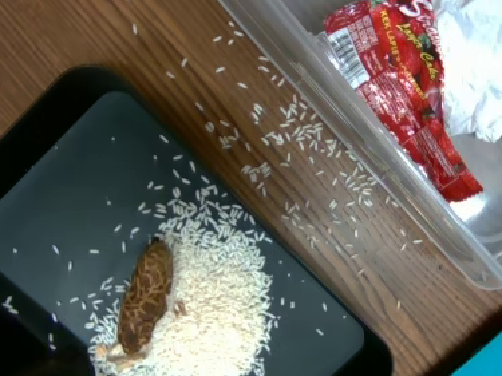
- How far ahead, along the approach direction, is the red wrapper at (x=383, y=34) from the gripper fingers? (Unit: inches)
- 7.7 inches
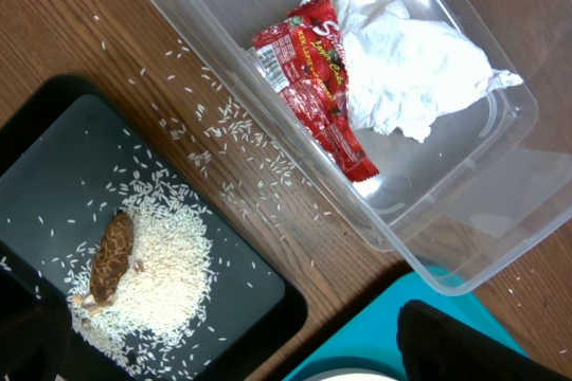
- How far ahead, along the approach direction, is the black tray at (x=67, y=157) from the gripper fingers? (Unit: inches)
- 7.6 inches
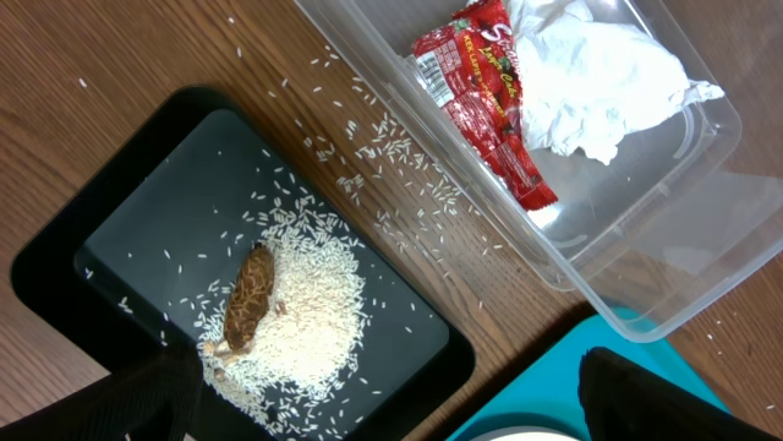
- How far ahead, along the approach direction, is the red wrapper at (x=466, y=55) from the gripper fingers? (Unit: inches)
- 7.7 inches
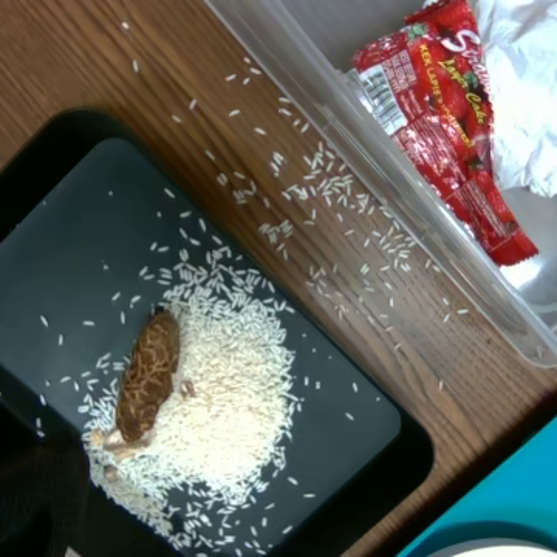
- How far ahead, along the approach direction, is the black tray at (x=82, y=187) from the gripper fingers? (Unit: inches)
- 7.9 inches
